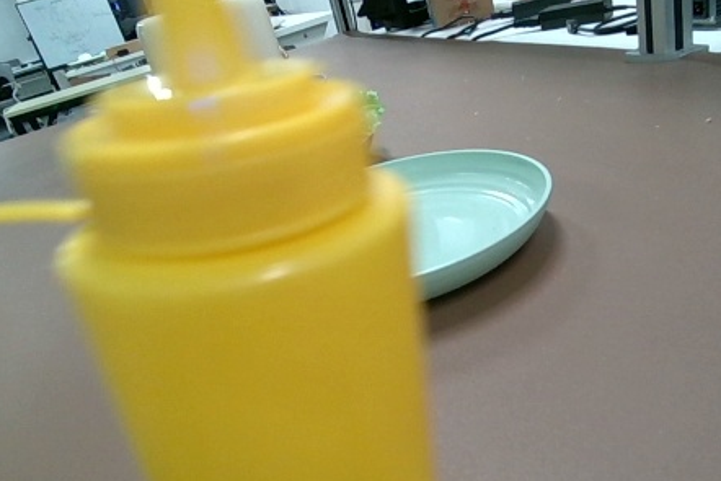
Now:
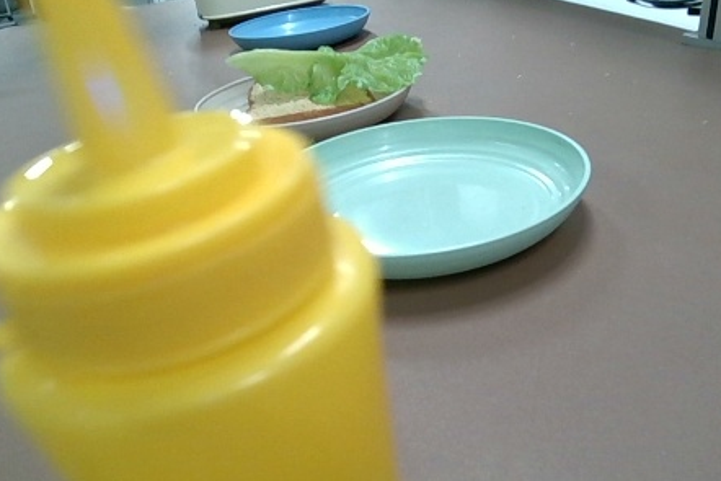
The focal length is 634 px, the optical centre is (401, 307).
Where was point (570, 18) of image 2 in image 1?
[517, 56]
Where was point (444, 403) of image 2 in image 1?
[438, 419]
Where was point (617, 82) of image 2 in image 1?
[569, 104]
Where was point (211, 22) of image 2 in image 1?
hidden
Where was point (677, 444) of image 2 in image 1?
[673, 421]
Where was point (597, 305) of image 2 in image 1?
[577, 305]
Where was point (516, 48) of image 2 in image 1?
[470, 89]
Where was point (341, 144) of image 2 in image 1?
hidden
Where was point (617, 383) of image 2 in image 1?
[606, 374]
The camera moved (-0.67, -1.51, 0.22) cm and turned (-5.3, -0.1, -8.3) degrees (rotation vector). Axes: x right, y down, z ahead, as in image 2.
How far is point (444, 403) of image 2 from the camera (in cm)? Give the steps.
Same point in image 1: (438, 419)
Lens distortion: small
Without the rotation = (438, 419) rotated by (5.3, 0.1, 8.3) degrees = (427, 364)
Disparity in y = 364 - 403 = -39 px
Pixels from centre = 364 - 307 = 57 px
Depth = (focal length * move down - pixels from centre * move ahead) / disparity = (634 * (-1.51) - 57 * 0.22) / (-39) = (-957.34 - 12.54) / (-39) = -969.88 / (-39) = 24.9 cm
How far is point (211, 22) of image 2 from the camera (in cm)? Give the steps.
Same point in image 1: hidden, so can't triangulate
Estimated depth: about 108.8 cm
